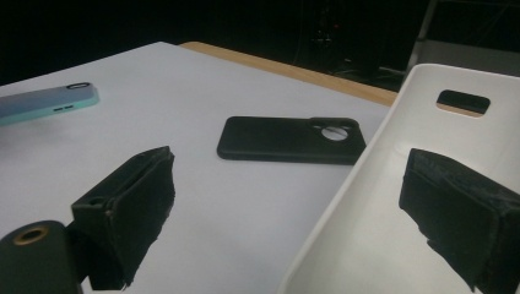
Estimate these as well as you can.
Copying the photo's arrangement of the black phone near (288,140) and the teal-edged phone near (49,101) onto a shelf, which side would the teal-edged phone near (49,101) occupy, left or right? Answer: left
If sunlight bounced off a mirror at the black phone near (288,140) and landed on the teal-edged phone near (49,101), which way in the frame would the reflected light travel, left or right? Answer: left
